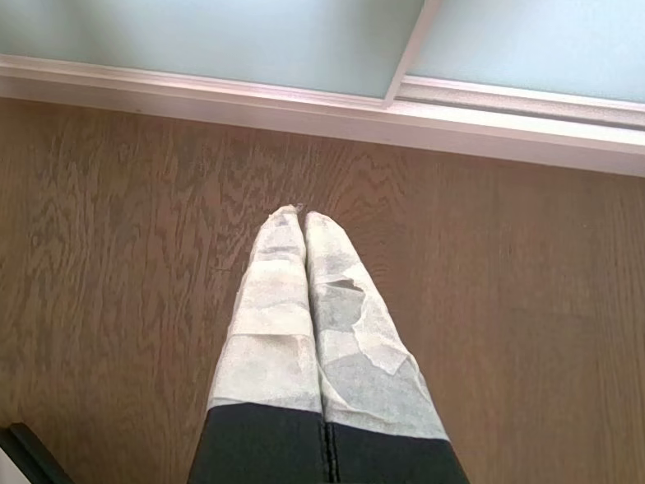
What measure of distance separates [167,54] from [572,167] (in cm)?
60.0

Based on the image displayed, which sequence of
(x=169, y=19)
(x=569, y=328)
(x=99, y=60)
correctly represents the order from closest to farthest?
1. (x=169, y=19)
2. (x=99, y=60)
3. (x=569, y=328)

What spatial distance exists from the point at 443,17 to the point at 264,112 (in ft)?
0.91

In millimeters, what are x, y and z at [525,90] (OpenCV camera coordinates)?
(245, -185, 693)

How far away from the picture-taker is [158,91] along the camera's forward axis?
2.390ft

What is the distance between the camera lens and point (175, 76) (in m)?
0.71

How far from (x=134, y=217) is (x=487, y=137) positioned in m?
0.51

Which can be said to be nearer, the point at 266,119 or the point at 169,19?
the point at 169,19

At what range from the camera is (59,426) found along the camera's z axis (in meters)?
0.63

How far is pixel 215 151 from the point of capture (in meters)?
0.77

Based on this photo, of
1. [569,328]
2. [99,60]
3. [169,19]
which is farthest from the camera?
[569,328]

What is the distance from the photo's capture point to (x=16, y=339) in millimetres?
656

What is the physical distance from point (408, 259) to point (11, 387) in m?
0.56

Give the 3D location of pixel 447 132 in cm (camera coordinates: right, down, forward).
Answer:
(17.2, -15.2, 77.9)

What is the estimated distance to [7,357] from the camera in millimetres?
648

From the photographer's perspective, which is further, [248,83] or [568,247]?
[568,247]

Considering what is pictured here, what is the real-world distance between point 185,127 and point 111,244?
206 millimetres

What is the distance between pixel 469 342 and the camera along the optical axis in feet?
2.44

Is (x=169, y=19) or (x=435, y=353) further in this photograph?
(x=435, y=353)

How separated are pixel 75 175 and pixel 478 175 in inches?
23.14

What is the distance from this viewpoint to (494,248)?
2.576 feet

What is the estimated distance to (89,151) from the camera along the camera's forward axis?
747mm

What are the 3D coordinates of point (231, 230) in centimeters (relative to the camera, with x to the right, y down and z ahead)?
(-13.0, -1.7, 74.1)
